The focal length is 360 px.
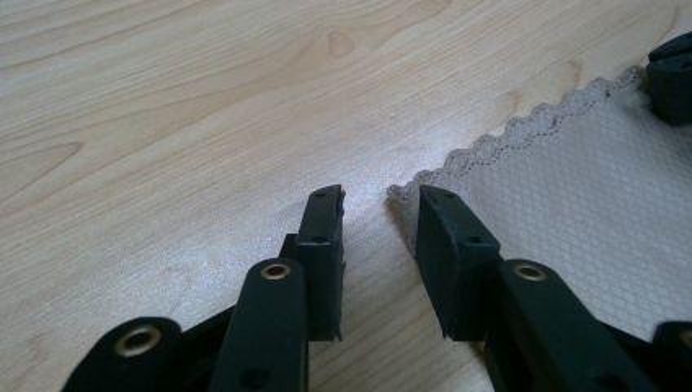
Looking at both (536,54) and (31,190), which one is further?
(536,54)

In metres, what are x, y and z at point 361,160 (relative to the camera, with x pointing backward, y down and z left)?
(-0.125, -0.013, -0.005)

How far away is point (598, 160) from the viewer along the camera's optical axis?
12.3cm

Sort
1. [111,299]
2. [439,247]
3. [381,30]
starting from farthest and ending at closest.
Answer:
[381,30]
[111,299]
[439,247]

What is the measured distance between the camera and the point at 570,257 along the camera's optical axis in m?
0.095

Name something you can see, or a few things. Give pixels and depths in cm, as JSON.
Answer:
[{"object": "cloth", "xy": [589, 187], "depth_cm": 12.1}]

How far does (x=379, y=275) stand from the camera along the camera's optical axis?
0.356 feet

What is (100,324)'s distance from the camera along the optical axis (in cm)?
10.1

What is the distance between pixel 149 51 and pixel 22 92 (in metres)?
0.049

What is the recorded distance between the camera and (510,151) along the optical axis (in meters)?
0.128

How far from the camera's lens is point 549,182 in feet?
0.402

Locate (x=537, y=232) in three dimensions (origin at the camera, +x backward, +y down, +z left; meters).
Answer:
(-0.098, 0.010, -0.053)

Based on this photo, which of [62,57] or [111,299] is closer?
[111,299]

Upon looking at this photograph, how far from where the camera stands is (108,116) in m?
0.132

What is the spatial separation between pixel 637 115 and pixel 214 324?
0.532ft

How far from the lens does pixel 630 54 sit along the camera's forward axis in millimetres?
148

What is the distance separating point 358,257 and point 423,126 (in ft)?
0.182

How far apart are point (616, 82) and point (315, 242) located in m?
0.144
